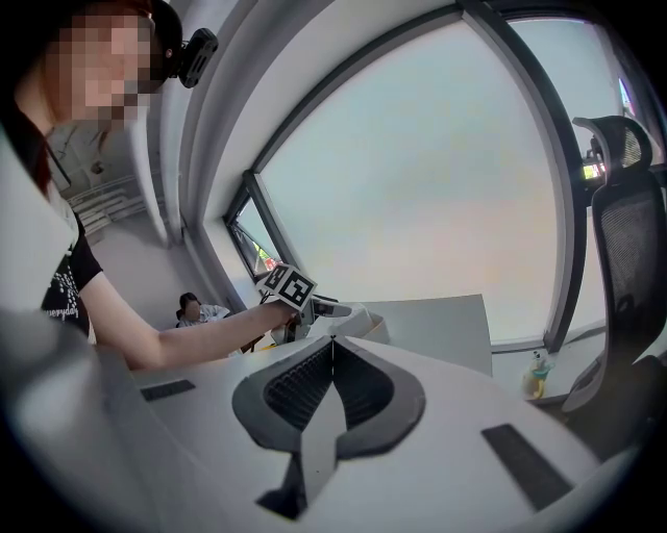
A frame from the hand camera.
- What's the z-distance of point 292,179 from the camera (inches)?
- Around 36.9 inches.
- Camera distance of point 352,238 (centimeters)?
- Around 88.5 centimeters.
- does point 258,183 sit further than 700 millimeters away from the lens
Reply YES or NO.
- YES.
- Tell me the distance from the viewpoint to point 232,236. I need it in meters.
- Around 1.650 meters.
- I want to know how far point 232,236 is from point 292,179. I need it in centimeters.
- Around 117.7 centimeters.
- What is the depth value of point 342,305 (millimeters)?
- Around 357 millimeters.
